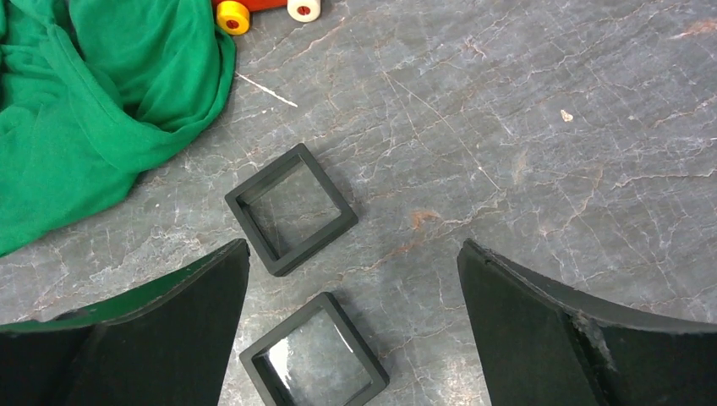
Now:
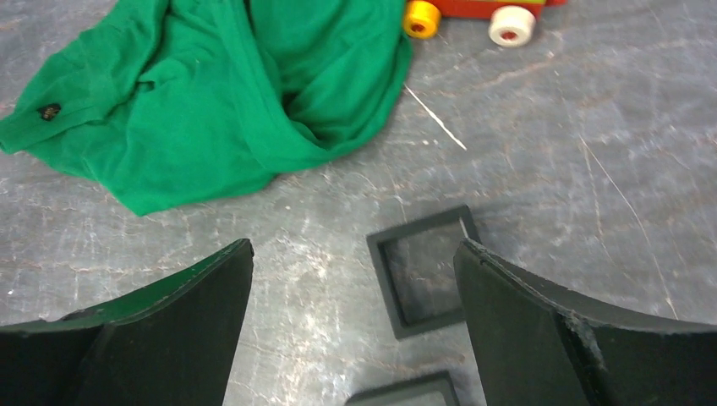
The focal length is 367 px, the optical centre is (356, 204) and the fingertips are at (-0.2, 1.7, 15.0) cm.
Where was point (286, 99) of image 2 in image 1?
[129, 108]
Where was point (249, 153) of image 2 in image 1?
[102, 161]
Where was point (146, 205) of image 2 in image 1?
[4, 241]
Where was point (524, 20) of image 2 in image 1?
out of view
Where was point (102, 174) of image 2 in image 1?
out of view
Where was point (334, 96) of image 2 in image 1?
[171, 93]
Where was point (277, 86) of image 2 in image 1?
[115, 97]
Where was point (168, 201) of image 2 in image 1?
[28, 230]
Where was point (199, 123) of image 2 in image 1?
[50, 152]
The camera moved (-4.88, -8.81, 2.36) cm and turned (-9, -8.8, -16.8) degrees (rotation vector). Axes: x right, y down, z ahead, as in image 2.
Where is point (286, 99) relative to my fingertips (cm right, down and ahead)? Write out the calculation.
In image 1: (129, 108)
Lens distortion: small
Corrected for the turn = (129, 108) rotated by (9, 8.8, 16.8) degrees = (232, -1)
Shift in y = -1 - 99 = -100 px
Pixels from centre = -1 - 204 = -205 px
Depth = (focal length * move down - pixels from centre * move ahead) / shift = (367 * (-8.81) - (-205) * 2.36) / (-100) = (-3233.27 - (-483.8)) / (-100) = -2749.47 / (-100) = 27.5 cm
Right of the camera = (x - centre x) * depth / focal length = (286 - 356) * 27.5 / 367 = -5.2 cm
Down from the camera = (y - centre y) * depth / focal length = (99 - 204) * 27.5 / 367 = -7.9 cm
Offset = (right, down, depth) - fingertips = (-5.2, -7.9, 27.5) - (-0.2, 1.7, 15.0) = (-5.0, -9.6, 12.5) cm
Between the fingers? no
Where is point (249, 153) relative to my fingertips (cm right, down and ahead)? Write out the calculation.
In image 1: (102, 161)
Lens distortion: small
Corrected for the turn = (102, 161) rotated by (9, 8.8, 16.8) degrees = (198, 46)
Shift in y = 46 - 153 = -107 px
Pixels from centre = 46 - 204 = -158 px
Depth = (focal length * move down - pixels from centre * move ahead) / shift = (367 * (-8.81) - (-158) * 2.36) / (-107) = (-3233.27 - (-372.88)) / (-107) = -2860.39 / (-107) = 26.7 cm
Right of the camera = (x - centre x) * depth / focal length = (249 - 356) * 26.7 / 367 = -7.8 cm
Down from the camera = (y - centre y) * depth / focal length = (153 - 204) * 26.7 / 367 = -3.7 cm
Offset = (right, down, depth) - fingertips = (-7.8, -3.7, 26.7) - (-0.2, 1.7, 15.0) = (-7.6, -5.4, 11.7) cm
Between the fingers? no
